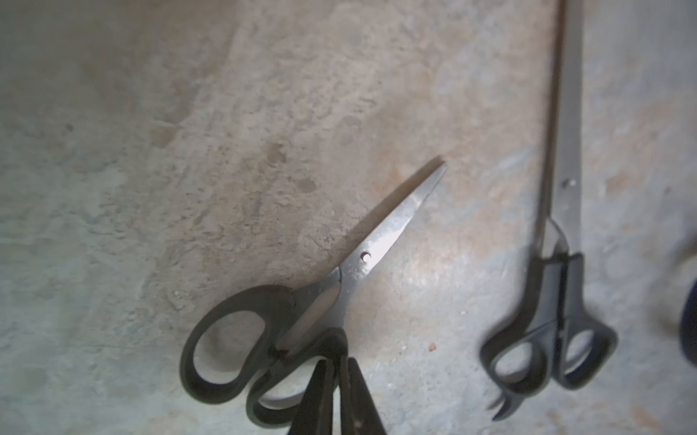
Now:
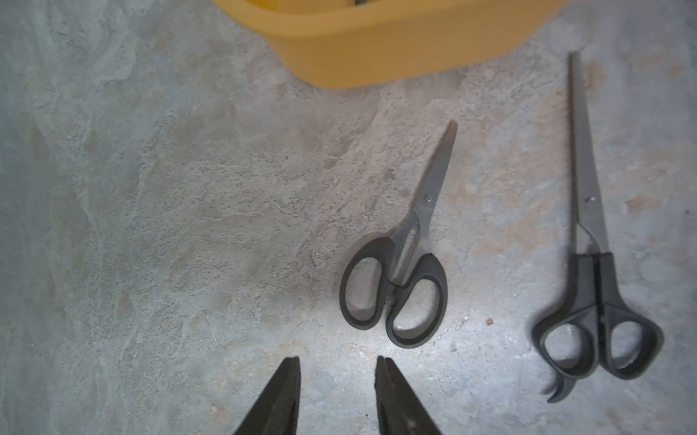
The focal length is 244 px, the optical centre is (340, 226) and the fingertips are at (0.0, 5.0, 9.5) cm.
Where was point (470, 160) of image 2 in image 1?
[406, 125]
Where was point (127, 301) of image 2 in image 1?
out of view
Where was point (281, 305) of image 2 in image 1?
[136, 371]
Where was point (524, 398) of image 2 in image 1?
[468, 417]
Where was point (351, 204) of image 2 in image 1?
[218, 209]
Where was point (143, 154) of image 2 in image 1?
out of view
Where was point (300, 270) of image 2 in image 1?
[154, 320]
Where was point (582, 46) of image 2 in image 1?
out of view
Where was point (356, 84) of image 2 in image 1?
out of view
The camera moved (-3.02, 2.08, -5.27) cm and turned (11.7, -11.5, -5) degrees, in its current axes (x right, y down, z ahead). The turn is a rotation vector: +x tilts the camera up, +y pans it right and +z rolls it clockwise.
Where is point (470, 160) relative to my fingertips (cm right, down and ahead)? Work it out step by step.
In image 1: (406, 125)
Lens distortion: small
Corrected for the turn = (406, 125) rotated by (-11.7, 11.5, 5) degrees = (463, 182)
Disparity in y = 182 - 160 = 22 px
Pixels from centre = 182 - 226 = -44 px
Depth = (focal length * move down - pixels from centre * move ahead) / disparity = (244 * 2.08 - (-44) * (-5.27)) / 22 = (507.52 - 231.88) / 22 = 275.64 / 22 = 12.5 cm
Right of the camera ~ 6.7 cm
Down from the camera ~ -3.2 cm
From the fingertips = (right, down, depth) - fingertips = (6.7, -3.2, 12.5) - (0.0, 5.0, 9.5) = (6.7, -8.2, 3.0) cm
Would closing now pinch that exact spot? no
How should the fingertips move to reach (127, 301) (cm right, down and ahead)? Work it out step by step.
In image 1: out of view, so can't triangulate
Depth by eye ~ 17.0 cm
Right of the camera ~ -14.8 cm
Down from the camera ~ 4.9 cm
From the fingertips = (right, down, depth) - fingertips = (-14.8, 4.9, 17.0) - (0.0, 5.0, 9.5) = (-14.8, -0.1, 7.5) cm
Would closing now pinch that exact spot? no
